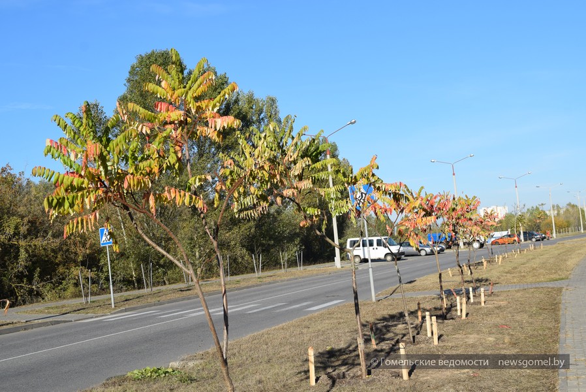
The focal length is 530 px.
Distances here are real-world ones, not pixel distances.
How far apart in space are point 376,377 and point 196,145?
101ft

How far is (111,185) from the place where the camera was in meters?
4.53

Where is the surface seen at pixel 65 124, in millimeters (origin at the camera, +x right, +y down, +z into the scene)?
(-1967, -618, 4578)

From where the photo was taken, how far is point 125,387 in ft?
23.9

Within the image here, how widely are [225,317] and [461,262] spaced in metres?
28.1

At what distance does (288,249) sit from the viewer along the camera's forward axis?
140ft

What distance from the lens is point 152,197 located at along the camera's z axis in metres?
4.65

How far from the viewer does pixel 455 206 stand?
14.8 metres

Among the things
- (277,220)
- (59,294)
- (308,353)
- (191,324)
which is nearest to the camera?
(308,353)

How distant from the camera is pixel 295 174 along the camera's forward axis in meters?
7.21

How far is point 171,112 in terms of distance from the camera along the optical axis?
16.9 ft

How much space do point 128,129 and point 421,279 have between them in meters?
19.4

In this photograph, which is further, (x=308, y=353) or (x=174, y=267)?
(x=174, y=267)

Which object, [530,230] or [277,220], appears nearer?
[277,220]

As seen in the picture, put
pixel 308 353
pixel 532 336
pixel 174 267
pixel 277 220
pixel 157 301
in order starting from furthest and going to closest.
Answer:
pixel 277 220 → pixel 174 267 → pixel 157 301 → pixel 532 336 → pixel 308 353

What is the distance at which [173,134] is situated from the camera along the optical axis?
17.6ft

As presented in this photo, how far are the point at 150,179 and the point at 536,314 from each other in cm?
905

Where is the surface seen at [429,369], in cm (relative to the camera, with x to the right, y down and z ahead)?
(187, 238, 727)

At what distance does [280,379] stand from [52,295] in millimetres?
22770

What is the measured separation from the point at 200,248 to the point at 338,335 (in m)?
25.8

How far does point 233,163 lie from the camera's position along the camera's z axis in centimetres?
676

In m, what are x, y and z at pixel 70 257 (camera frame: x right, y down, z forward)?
(-11.74, 3.26, 27.98)

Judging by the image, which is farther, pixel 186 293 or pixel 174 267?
pixel 174 267
